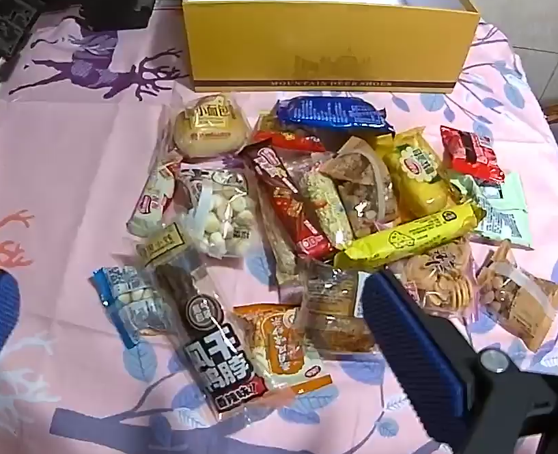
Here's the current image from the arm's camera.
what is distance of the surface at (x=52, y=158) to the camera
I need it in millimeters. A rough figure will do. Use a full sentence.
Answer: The depth at the surface at (x=52, y=158) is 395 mm.
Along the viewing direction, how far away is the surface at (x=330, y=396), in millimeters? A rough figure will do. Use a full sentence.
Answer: Seen from the camera, the surface at (x=330, y=396) lies at a depth of 306 mm.
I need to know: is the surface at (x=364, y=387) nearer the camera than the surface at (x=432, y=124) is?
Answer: Yes.
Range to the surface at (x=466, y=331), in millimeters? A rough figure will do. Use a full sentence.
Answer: Seen from the camera, the surface at (x=466, y=331) lies at a depth of 337 mm.
